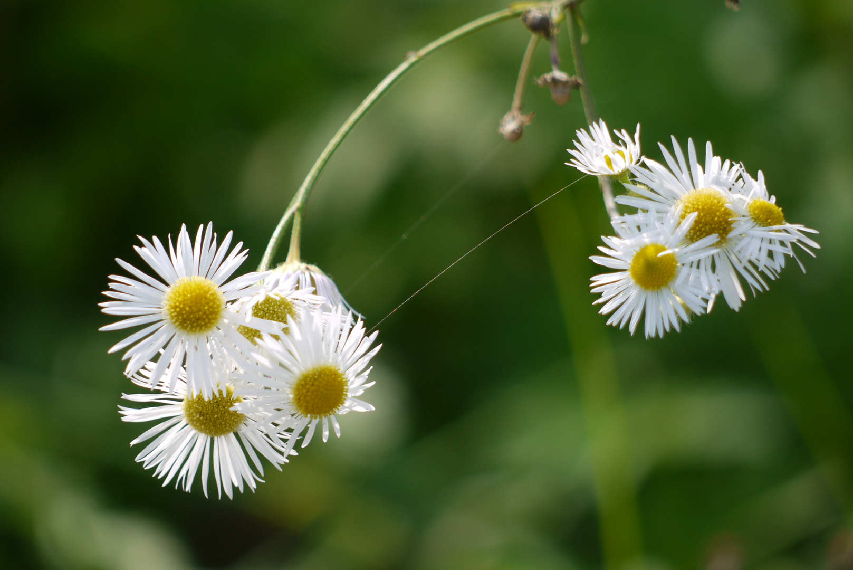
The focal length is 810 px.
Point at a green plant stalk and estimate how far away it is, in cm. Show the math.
Pixel: (355, 120)
Edge pixels: (258, 269), (526, 2)
Size in the image = √((526 − 258)² + (269 − 2)²) = 378 px
True size ≈ 4.1 cm
Depth = focal length × true size ÷ size in the image = 810 × 4.1 ÷ 378 = 8.8 cm
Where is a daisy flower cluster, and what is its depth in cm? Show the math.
Pixel: (233, 359)
Edge pixels: (106, 293), (369, 410)
Size in the image = √((369 − 106)² + (410 − 293)²) = 288 px
True size ≈ 2.9 cm
Depth = focal length × true size ÷ size in the image = 810 × 2.9 ÷ 288 = 8.2 cm
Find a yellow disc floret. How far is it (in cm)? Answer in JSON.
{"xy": [193, 304], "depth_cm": 7.9}
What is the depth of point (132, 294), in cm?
8.1
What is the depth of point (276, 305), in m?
0.08
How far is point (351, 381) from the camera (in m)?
0.08
